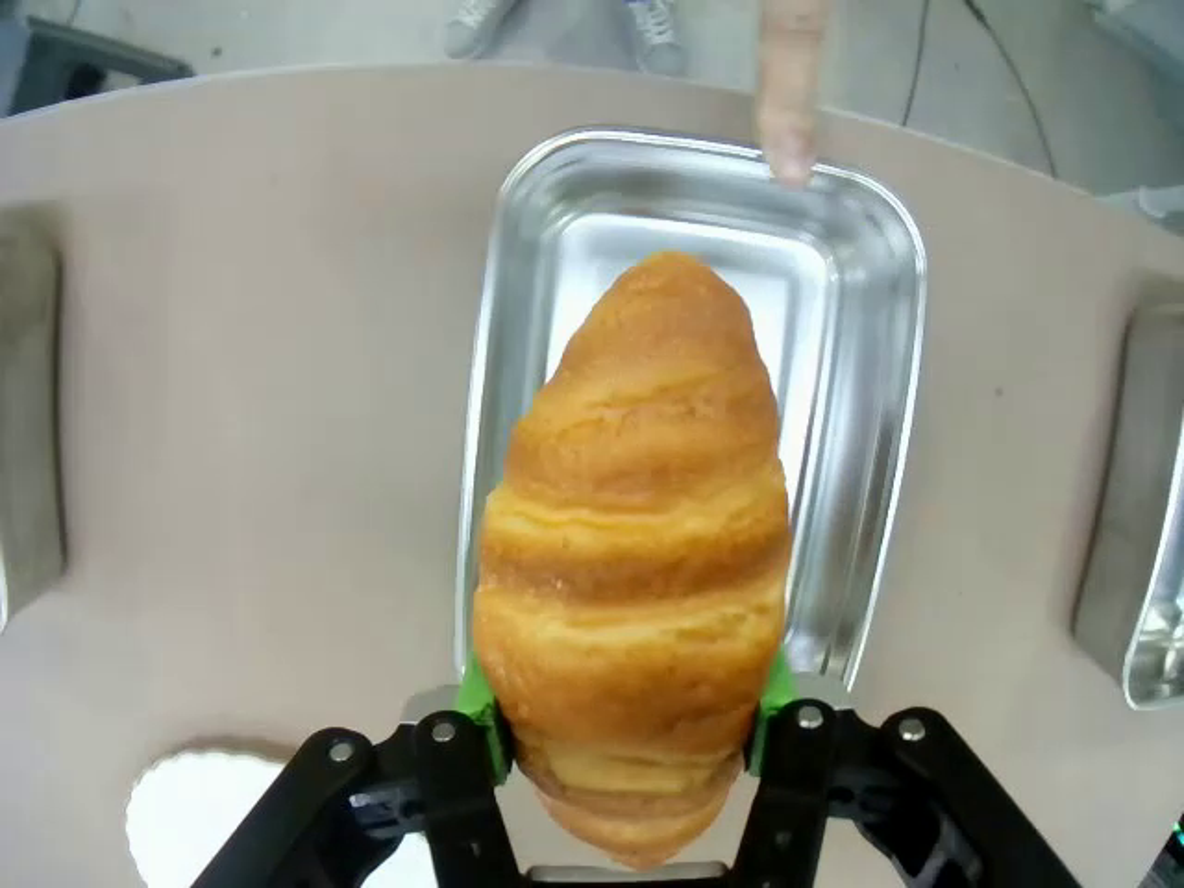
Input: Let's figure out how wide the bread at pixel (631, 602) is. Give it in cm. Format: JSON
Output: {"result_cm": 5.2}
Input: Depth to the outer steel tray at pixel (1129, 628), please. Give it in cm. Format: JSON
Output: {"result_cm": 20.6}
